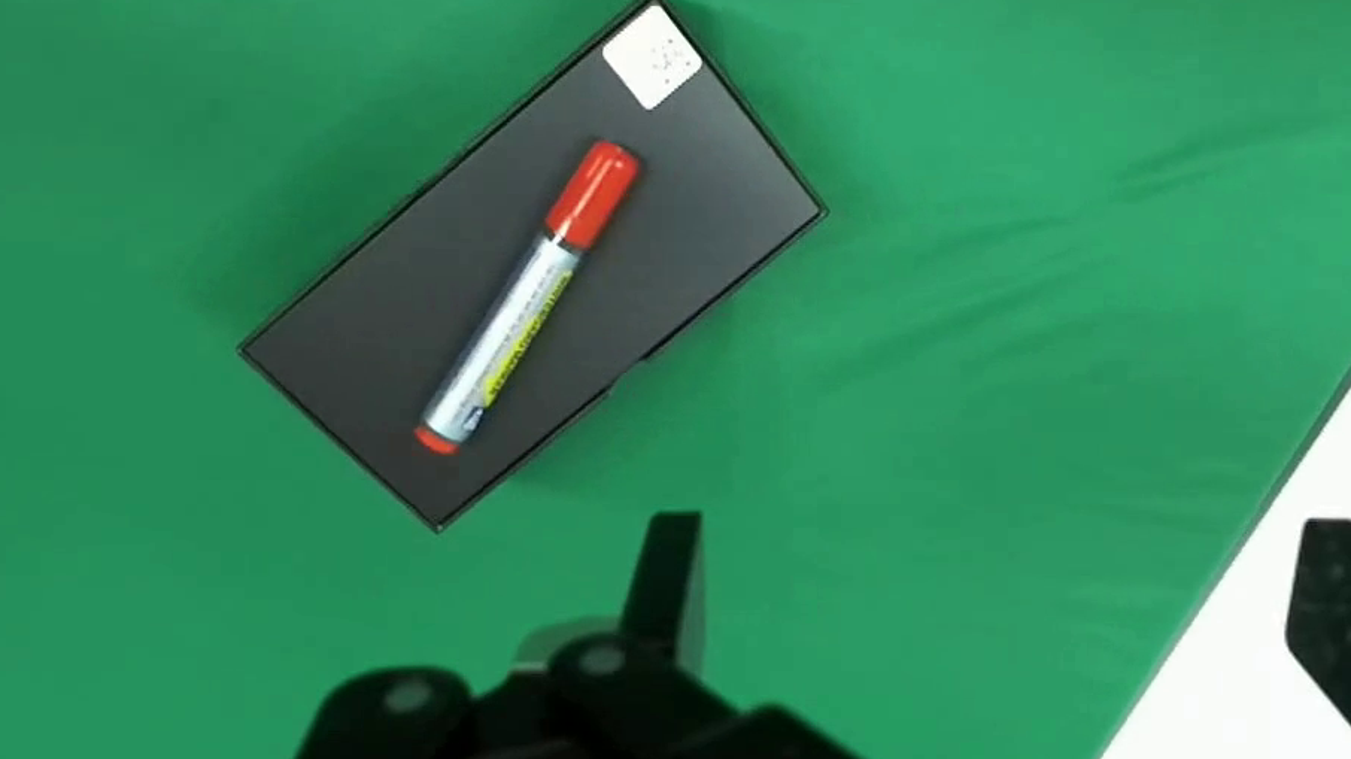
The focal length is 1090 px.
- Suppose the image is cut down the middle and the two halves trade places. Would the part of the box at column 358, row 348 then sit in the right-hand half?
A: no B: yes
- B: yes
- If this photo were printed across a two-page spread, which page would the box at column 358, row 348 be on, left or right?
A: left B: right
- A: left
